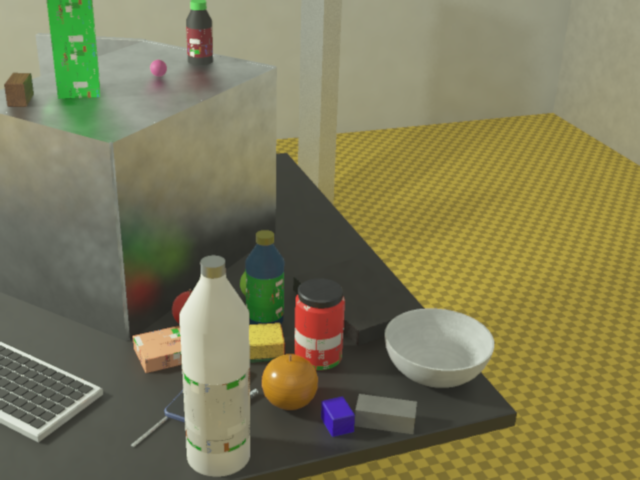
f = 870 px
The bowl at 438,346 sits 145 cm from the camera.
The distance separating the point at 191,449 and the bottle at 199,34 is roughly 80 cm.
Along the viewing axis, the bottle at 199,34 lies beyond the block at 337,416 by 37 cm.
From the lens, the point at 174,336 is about 143 cm away.
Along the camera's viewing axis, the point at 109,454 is 122 cm out.
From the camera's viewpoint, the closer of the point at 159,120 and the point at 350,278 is the point at 159,120.
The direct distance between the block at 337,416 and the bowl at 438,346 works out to 27 cm.
